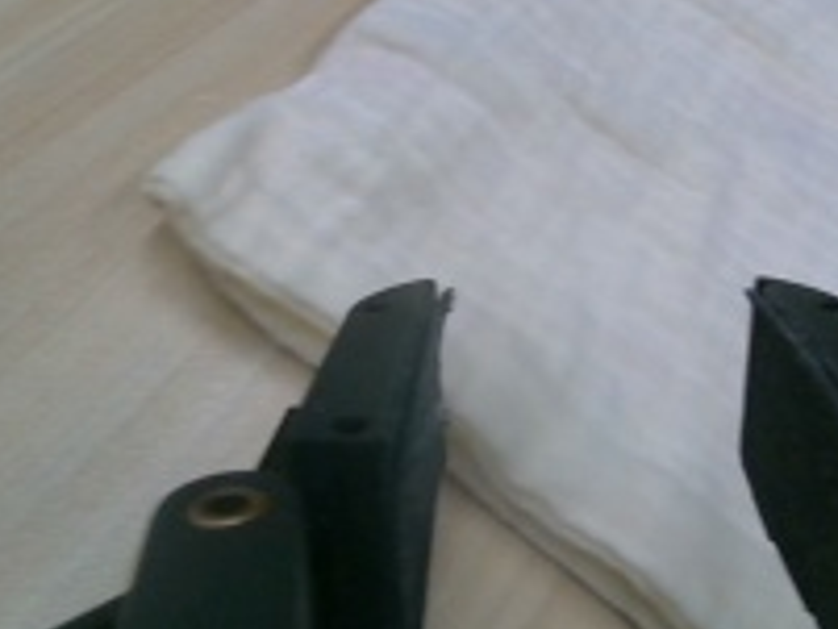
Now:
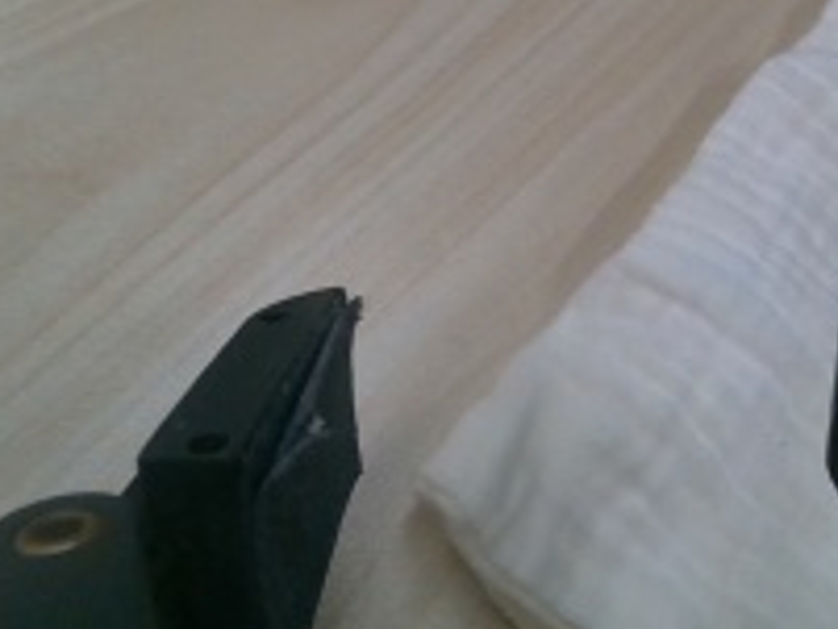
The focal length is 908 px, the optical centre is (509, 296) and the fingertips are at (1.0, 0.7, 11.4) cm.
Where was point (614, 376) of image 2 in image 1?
[340, 109]
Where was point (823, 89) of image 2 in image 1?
out of view
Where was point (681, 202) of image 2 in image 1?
out of view
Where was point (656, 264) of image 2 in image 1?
[386, 25]
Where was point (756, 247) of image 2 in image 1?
[478, 11]
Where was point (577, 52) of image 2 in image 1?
out of view
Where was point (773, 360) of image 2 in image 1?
[488, 99]
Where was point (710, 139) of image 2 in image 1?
out of view
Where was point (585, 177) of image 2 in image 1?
out of view
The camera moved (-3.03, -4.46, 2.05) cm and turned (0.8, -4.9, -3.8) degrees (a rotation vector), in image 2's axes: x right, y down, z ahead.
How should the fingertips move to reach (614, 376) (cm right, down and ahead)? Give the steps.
Same point in image 1: (340, 109)
Lens distortion: small
Corrected for the turn = (340, 109) rotated by (-0.8, 4.9, 3.8) degrees = (432, 116)
Parallax in y = 116 − 376 = -260 px
Pixels from centre = 116 − 296 = -180 px
Depth = (focal length × move down − pixels from centre × move ahead) / parallax = (908 × (-4.46) − (-180) × 2.05) / (-260) = (-4049.68 − (-369)) / (-260) = -3680.68 / (-260) = 14.2 cm
Right of the camera = (x − centre x) × depth / focal length = (614 − 509) × 14.2 / 908 = 1.6 cm
Down from the camera = (y − centre y) × depth / focal length = (376 − 296) × 14.2 / 908 = 1.3 cm
Offset = (right, down, depth) − fingertips = (1.6, 1.3, 14.2) − (1.0, 0.7, 11.4) = (0.6, 0.6, 2.8) cm
Between the fingers? no
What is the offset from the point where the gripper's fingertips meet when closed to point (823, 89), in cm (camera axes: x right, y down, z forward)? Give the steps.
Same point in image 1: out of view, so can't triangulate
Depth ≈ 18.8 cm
Right of the camera = (x − centre x) × depth / focal length = (823 − 509) × 18.8 / 908 = 6.5 cm
Down from the camera = (y − centre y) × depth / focal length = (89 − 296) × 18.8 / 908 = -4.3 cm
Offset = (right, down, depth) − fingertips = (6.5, -4.3, 18.8) − (1.0, 0.7, 11.4) = (5.5, -5.0, 7.4) cm
Between the fingers? no
